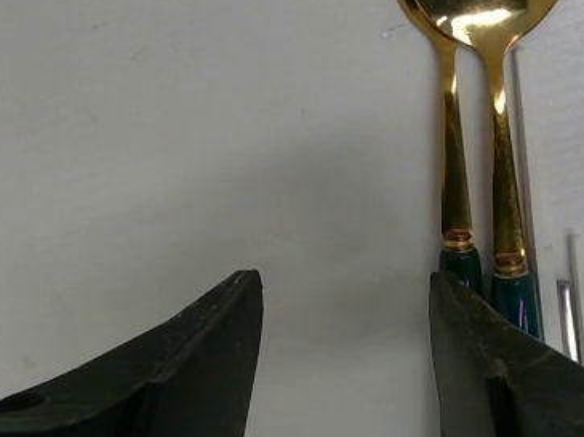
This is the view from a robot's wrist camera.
Say which is nearer to the lens: point 36,39 or point 479,104. point 479,104
distance camera point 410,389
In m, please. Number only. 0.175
Need depth of the bare table located at 88,64 from the camera. In m, please. Number only. 0.180
